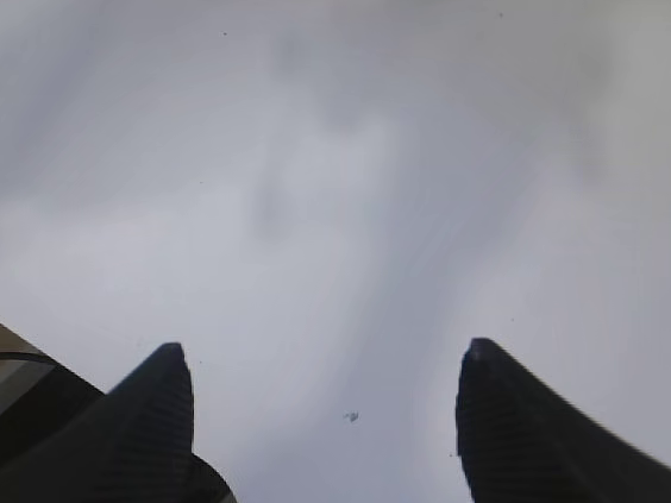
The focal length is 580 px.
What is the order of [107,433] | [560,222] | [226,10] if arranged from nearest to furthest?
1. [107,433]
2. [560,222]
3. [226,10]

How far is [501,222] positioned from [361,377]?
0.373ft

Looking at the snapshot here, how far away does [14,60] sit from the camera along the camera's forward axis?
353mm

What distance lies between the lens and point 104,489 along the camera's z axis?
0.077 m

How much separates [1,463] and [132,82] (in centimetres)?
45.0

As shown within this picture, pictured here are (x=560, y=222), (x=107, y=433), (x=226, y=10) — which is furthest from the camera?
(x=226, y=10)

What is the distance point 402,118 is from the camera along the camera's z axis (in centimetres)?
31.2

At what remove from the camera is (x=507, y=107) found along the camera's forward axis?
0.302m

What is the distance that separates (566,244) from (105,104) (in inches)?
10.68

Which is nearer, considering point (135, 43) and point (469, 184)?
point (469, 184)

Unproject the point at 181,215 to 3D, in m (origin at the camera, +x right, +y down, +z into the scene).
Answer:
(-0.090, -0.021, 0.340)

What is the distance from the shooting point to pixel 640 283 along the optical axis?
0.297m

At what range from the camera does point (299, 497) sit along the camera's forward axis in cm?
34.0

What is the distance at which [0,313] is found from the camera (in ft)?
1.210

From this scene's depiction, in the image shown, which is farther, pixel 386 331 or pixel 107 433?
pixel 386 331

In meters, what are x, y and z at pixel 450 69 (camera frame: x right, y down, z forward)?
(0.060, -0.096, 0.306)

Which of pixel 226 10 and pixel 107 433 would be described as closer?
pixel 107 433

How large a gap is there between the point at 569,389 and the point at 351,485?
0.130 meters

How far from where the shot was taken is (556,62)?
11.68 inches

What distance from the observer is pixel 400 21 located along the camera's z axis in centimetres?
30.9

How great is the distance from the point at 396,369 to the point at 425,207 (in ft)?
0.295

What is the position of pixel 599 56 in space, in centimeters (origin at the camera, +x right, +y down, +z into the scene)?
(13.1, -9.7, 29.3)

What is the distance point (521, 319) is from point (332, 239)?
10.9cm
